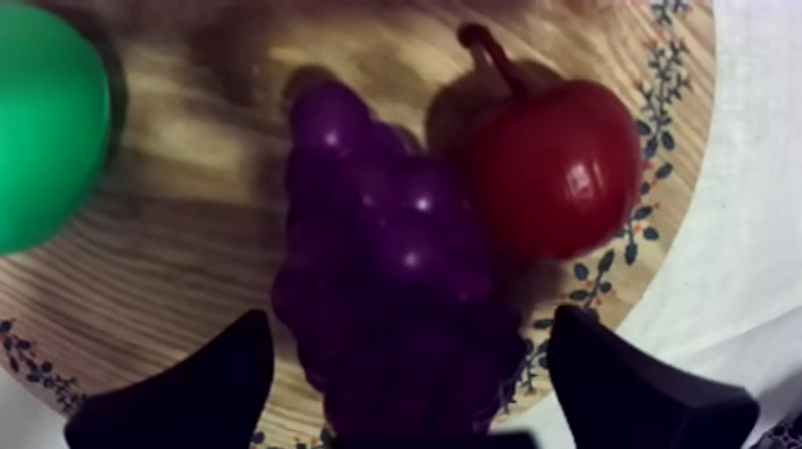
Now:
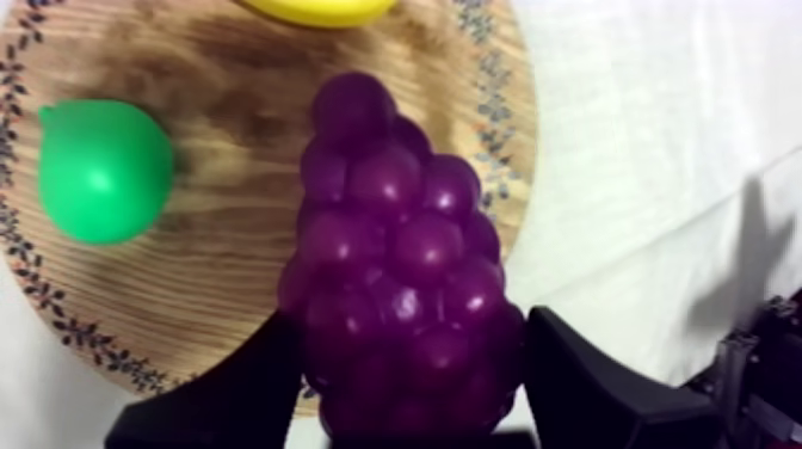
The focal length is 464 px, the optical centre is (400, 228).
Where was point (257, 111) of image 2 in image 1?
[273, 48]
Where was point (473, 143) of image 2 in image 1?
hidden
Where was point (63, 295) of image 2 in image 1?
out of view
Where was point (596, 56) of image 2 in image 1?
[776, 87]
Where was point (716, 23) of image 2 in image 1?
out of view
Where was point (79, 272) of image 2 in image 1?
out of view
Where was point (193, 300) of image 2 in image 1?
[140, 319]
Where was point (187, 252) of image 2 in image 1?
[135, 254]
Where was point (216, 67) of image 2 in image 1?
out of view
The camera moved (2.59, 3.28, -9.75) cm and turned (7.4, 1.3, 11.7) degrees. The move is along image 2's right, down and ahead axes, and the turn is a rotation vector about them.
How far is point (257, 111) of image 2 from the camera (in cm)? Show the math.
Same point in image 1: (273, 48)
Lens distortion: too large to triangulate
Depth by eye ≈ 22.4 cm
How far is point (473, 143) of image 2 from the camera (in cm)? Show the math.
Same point in image 1: hidden, so can't triangulate
Depth by eye ≈ 24.6 cm
